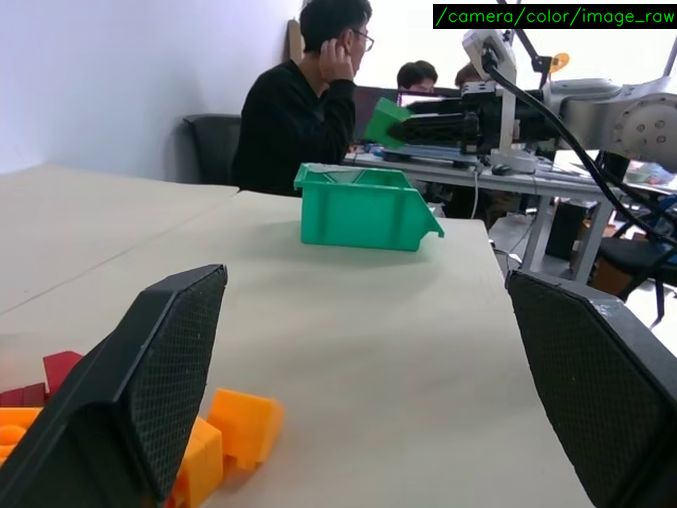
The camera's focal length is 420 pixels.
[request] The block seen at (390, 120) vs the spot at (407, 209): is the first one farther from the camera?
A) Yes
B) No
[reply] B) No
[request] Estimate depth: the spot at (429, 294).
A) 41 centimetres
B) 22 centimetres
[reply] A) 41 centimetres
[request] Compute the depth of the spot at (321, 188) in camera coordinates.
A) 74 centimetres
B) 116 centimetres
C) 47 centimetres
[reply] C) 47 centimetres
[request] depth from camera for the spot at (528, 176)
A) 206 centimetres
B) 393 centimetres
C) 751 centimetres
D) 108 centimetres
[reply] D) 108 centimetres
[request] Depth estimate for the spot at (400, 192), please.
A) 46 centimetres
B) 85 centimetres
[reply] A) 46 centimetres
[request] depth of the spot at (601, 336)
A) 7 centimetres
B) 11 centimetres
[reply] A) 7 centimetres
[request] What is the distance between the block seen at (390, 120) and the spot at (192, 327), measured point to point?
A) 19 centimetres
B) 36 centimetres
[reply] B) 36 centimetres
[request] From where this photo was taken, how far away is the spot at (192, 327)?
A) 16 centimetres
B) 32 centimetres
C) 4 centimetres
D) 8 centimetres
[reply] D) 8 centimetres
